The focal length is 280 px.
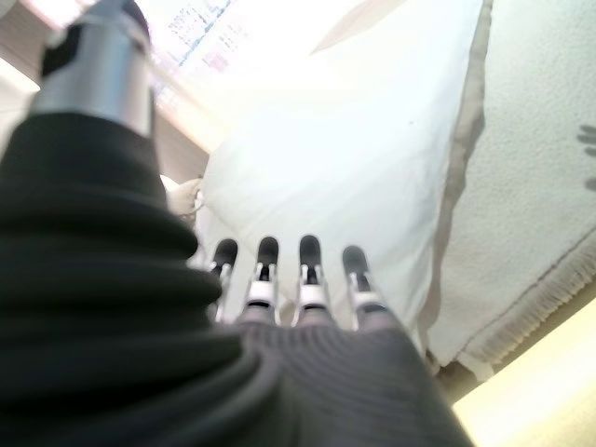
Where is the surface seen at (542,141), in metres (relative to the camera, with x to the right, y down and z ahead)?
(0.364, -0.115, 0.371)

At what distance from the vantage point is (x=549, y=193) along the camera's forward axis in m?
0.365

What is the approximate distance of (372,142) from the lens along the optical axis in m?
0.473

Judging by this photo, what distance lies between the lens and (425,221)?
390 mm

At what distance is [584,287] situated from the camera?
14.71 inches

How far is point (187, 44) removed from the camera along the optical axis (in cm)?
250.0

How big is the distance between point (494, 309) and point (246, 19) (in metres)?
2.894

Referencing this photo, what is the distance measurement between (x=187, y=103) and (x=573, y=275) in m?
2.975

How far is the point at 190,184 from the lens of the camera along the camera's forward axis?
1.824 metres

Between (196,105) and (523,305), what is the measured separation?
294.5 cm

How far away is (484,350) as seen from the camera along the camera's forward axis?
0.397 m

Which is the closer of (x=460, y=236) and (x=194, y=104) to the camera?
(x=460, y=236)

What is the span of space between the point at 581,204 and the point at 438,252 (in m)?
0.179

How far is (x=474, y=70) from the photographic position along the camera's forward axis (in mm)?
416

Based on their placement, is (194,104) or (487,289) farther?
(194,104)

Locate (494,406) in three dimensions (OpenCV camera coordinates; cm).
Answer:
(35.9, 29.5, 44.5)

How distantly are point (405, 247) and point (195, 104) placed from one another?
2840 mm

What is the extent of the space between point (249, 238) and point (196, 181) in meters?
1.386

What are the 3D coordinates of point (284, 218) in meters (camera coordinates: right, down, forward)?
(0.021, -0.015, 0.541)

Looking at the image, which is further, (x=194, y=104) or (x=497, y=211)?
(x=194, y=104)

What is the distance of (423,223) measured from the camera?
39.0 centimetres
